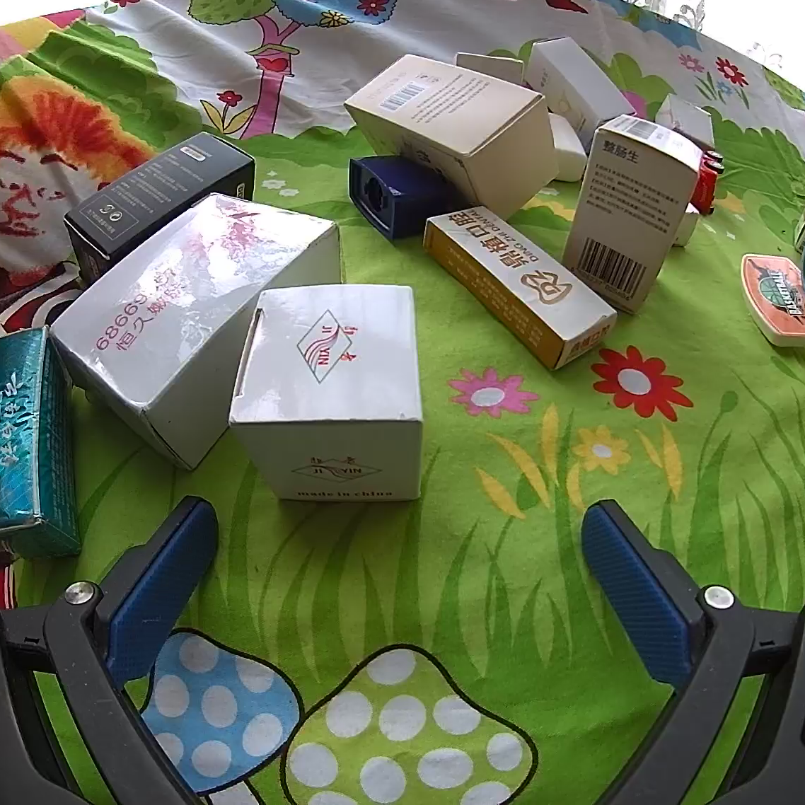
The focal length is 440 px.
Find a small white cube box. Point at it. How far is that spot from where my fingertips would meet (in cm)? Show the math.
Where the fingertips would meet: pixel (399, 487), depth ≈ 13.1 cm
Small white cube box: pixel (335, 380), depth ≈ 8.9 cm
Forward = object depth - fingertip depth = 8.9 - 13.1 = -4.2 cm
Right of the fingertips ≈ -1.3 cm
Down from the fingertips ≈ -3.3 cm
Straight-line distance = √(forward² + right² + down²) = √((-4.2)² + (-1.3)² + (-3.3)²) = 5.5 cm
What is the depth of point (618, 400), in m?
0.14
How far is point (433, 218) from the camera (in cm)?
17.1
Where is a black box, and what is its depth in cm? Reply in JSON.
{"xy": [159, 197], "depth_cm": 14.8}
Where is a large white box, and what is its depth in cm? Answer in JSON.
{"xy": [188, 309], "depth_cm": 11.5}
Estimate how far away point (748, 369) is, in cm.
14.7
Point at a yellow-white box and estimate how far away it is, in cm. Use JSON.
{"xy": [516, 281], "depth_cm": 14.8}
